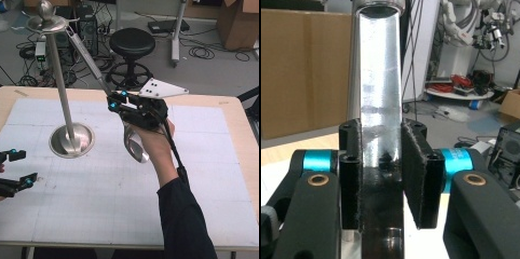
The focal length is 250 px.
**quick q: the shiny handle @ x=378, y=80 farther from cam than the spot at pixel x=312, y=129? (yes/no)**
No

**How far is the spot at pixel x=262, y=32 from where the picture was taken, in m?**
About 1.47m

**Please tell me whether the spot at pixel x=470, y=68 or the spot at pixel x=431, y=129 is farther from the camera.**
The spot at pixel x=470, y=68

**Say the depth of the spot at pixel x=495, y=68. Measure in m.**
About 3.34m

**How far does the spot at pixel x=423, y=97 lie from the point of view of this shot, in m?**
About 2.97m

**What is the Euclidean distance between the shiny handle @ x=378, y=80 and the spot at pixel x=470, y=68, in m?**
About 3.57m

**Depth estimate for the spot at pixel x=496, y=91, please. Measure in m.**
About 3.13m

